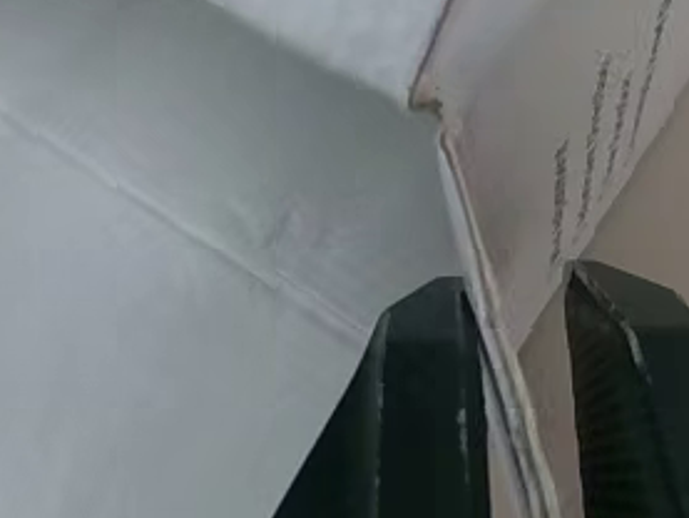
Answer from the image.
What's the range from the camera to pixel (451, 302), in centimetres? Its depth is about 8.0 centimetres.
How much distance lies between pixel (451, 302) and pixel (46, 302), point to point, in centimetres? Approximately 11.1 centimetres.
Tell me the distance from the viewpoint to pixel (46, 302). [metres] Approximately 0.174 metres.
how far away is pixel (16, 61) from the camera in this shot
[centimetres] Approximately 19.2 centimetres.
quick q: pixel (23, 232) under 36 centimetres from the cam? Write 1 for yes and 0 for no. 1
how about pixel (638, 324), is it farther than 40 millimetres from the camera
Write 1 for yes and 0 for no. 1
